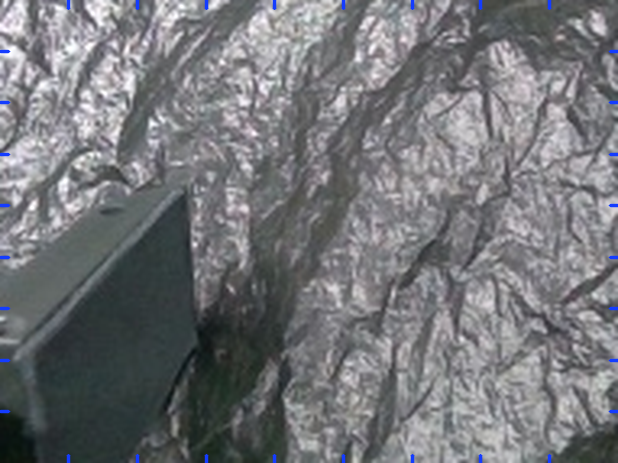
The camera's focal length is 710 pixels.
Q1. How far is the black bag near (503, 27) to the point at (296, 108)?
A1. 5 centimetres

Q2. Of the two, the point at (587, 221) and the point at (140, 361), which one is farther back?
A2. The point at (587, 221)

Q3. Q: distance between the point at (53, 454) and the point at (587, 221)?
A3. 9 centimetres

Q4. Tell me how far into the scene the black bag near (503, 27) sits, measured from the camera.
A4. 14 centimetres

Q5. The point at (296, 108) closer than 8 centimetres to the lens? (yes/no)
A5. No

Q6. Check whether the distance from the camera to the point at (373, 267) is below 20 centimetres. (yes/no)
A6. Yes

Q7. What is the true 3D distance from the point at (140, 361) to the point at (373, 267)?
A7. 5 centimetres

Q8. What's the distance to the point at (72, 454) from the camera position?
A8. 7 centimetres

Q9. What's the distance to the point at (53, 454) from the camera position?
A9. 7 centimetres

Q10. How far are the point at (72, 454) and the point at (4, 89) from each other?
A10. 10 centimetres

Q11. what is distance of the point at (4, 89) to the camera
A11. 15 centimetres

